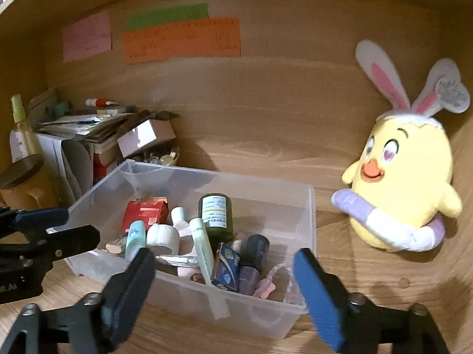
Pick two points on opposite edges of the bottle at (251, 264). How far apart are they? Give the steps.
Actual size ~ 2.4 cm
Edge pixels: (240, 261), (262, 267)
Size in pixels = sqrt((262 - 240)**2 + (267 - 261)**2) = 23 px
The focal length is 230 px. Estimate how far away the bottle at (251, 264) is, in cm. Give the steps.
Distance from the camera = focal length * actual size / size in pixels = 230 * 2.4 / 23 = 24.0 cm
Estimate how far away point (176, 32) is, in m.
0.300
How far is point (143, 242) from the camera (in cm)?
23.6
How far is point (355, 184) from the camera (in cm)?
26.7
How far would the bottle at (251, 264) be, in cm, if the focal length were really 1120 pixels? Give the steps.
Distance from the camera = focal length * actual size / size in pixels = 1120 * 2.4 / 23 = 116.9 cm
